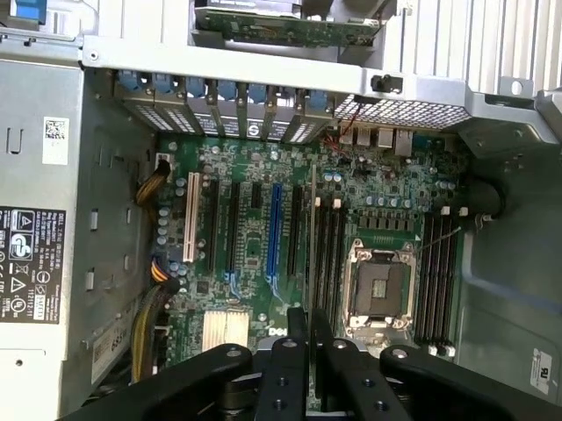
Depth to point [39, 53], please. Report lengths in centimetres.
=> 18.4
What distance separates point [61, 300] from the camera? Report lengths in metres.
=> 0.192
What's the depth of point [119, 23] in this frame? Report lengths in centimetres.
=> 34.7
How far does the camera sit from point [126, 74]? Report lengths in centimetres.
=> 21.2
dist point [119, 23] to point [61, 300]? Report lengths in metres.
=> 0.291
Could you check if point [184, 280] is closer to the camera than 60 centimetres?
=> yep
